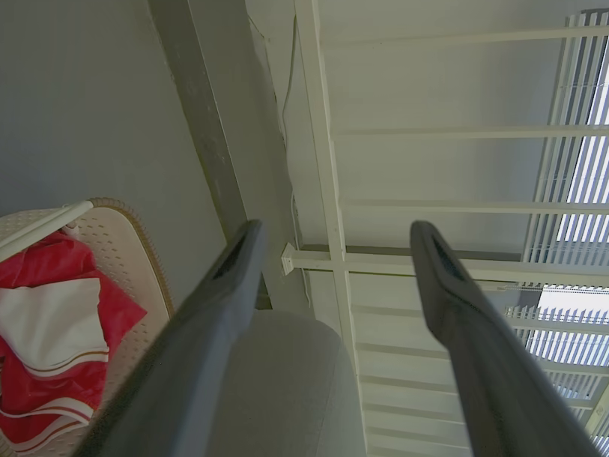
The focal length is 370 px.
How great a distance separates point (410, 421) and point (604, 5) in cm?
144.8

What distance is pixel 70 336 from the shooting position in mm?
406

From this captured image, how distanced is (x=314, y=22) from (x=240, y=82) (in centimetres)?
20.5

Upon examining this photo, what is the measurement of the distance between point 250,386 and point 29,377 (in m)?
0.327

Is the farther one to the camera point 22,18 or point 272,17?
point 272,17

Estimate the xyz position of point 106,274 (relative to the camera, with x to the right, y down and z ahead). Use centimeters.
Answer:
(-25.2, 5.8, 48.0)

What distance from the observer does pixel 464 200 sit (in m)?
1.008

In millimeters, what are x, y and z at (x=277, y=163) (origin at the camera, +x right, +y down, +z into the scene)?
(-74, -179, 1005)

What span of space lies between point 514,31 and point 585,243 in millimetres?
563

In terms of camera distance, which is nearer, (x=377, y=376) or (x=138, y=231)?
(x=138, y=231)

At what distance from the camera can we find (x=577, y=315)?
39.70 inches

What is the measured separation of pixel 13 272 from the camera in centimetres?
37.4

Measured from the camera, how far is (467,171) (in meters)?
0.965

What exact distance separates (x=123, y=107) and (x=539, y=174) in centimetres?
89.1

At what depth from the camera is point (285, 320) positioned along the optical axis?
748 mm

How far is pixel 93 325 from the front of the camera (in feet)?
1.392

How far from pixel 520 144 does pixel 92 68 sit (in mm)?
924

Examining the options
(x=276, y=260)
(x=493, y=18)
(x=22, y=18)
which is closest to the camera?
(x=22, y=18)

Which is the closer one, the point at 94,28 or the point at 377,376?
the point at 94,28

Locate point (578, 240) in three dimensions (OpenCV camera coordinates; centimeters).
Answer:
(70.9, 3.3, 90.4)

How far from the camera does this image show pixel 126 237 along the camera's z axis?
446 mm

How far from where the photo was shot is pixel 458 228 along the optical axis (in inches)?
42.53

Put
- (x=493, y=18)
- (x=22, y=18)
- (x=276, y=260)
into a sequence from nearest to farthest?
1. (x=22, y=18)
2. (x=493, y=18)
3. (x=276, y=260)
